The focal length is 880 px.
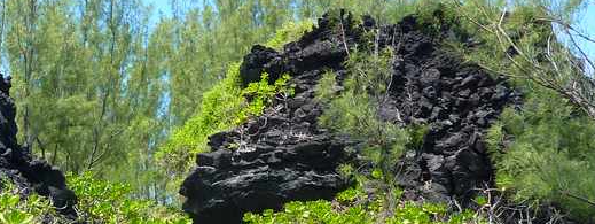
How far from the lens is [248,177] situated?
10730 millimetres

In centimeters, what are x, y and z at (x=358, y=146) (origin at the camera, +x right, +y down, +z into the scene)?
(74, 42, 1109)

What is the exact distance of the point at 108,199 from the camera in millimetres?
9080

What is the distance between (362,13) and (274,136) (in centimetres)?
241

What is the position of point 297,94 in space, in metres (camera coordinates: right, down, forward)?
(-0.01, -0.24, 12.19)

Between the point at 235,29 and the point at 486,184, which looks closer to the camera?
the point at 486,184

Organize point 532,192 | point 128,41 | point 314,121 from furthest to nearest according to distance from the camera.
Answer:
point 128,41 → point 314,121 → point 532,192

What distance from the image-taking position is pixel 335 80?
11.9 metres

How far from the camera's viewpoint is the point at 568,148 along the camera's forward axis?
32.5 feet

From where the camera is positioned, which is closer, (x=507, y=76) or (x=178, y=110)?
(x=507, y=76)

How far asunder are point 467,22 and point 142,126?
26.3ft

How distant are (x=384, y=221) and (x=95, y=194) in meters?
3.12

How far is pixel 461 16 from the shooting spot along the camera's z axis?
35.9ft

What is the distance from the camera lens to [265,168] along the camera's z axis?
35.4ft

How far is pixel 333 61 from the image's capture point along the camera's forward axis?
1237 cm

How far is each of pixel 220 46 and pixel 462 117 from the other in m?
8.78

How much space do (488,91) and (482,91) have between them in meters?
0.09

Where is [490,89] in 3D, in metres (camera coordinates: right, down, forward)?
(2.40, -0.29, 11.43)

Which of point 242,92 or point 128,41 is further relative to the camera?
point 128,41

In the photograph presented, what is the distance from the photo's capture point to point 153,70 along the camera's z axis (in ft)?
60.0

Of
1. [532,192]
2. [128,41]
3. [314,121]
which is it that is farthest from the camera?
[128,41]

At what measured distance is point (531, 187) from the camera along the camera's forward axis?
963 centimetres

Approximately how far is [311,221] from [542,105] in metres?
2.92
